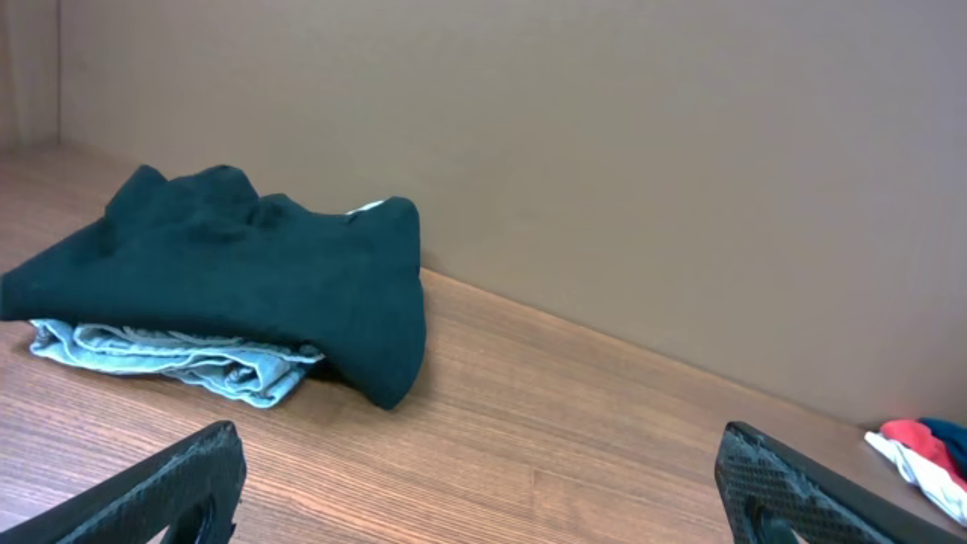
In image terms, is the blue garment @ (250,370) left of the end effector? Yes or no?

Yes

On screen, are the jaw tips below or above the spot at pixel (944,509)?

Above.

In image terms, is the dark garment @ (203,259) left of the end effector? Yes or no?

Yes

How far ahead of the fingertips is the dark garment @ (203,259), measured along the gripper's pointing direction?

Approx. 0.273 metres.

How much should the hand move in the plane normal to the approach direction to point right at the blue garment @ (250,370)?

Left: 0.167 metres, then down: 0.143 metres.

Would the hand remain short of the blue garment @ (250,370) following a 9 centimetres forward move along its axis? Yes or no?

Yes

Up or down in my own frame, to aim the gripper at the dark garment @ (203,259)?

Down.

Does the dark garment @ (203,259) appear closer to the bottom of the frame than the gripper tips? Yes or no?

No.

